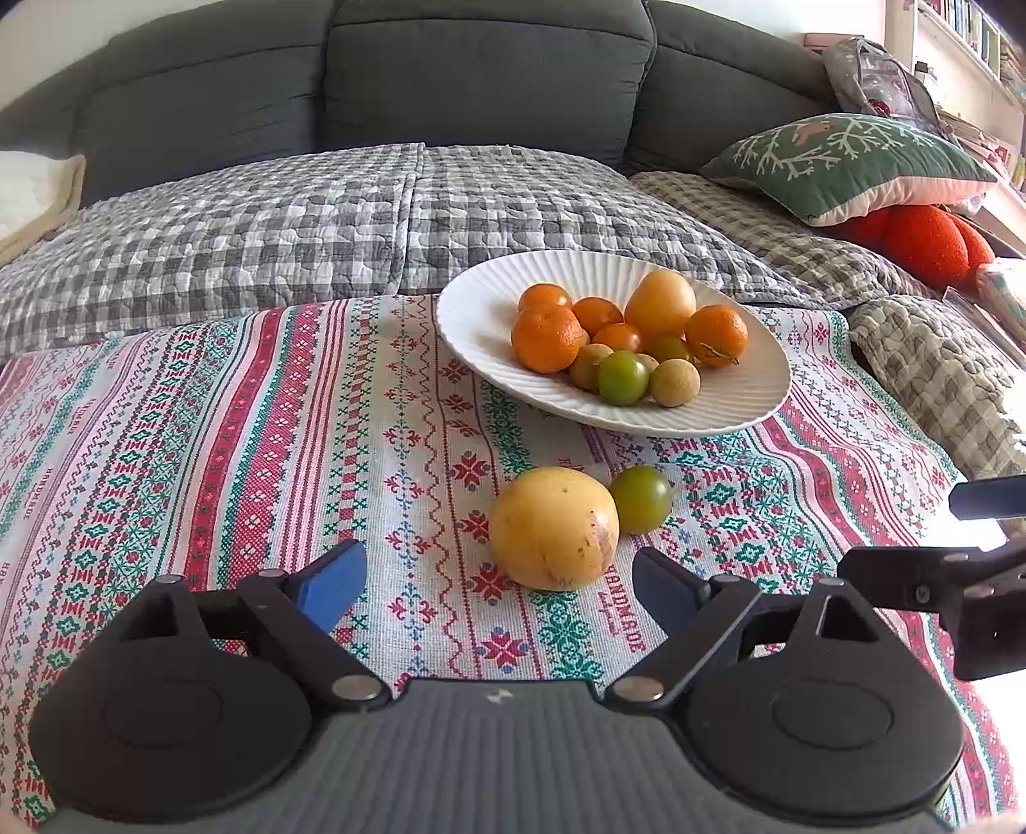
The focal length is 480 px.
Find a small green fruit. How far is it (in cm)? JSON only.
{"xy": [641, 499], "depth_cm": 18.6}
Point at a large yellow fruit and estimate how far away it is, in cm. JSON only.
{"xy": [554, 527], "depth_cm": 16.2}
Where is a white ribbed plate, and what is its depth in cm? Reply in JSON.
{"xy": [474, 308], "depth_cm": 27.8}
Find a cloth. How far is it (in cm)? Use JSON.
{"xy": [256, 449], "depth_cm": 21.5}
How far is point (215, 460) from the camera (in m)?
0.204
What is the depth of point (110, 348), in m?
0.288
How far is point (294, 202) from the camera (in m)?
0.346
